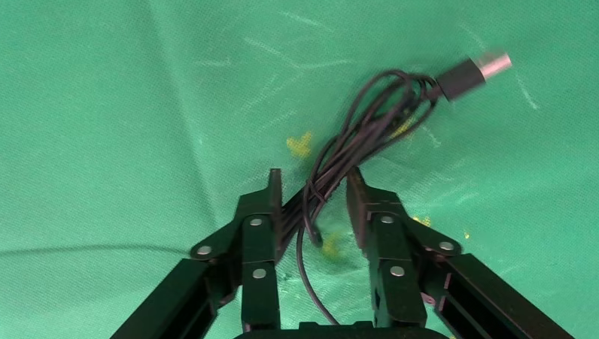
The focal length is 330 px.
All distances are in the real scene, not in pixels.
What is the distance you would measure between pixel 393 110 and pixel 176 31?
0.423ft

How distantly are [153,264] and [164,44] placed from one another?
135mm

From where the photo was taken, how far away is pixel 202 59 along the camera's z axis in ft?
0.614

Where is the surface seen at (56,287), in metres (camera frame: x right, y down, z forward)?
(-0.157, 0.077, 0.207)

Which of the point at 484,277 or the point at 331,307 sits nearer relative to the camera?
the point at 484,277

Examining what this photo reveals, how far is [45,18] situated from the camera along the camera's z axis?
17.9cm

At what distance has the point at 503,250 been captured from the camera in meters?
0.213

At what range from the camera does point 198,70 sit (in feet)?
0.617

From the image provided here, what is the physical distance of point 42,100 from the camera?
0.613 ft

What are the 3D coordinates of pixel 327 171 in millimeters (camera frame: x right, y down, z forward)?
(16, 1, 192)

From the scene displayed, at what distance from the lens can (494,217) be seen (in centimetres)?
21.0

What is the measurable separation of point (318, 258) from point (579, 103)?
185 mm

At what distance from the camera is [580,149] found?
20.5 cm

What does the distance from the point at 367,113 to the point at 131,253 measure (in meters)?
0.169

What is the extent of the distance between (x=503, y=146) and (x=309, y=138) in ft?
0.392

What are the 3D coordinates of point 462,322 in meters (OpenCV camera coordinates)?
(0.052, 0.049, 0.103)

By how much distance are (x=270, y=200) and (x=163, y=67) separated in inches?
4.22

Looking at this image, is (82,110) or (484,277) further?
(82,110)

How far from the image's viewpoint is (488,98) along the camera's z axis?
0.197 metres

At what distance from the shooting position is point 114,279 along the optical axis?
0.681 feet
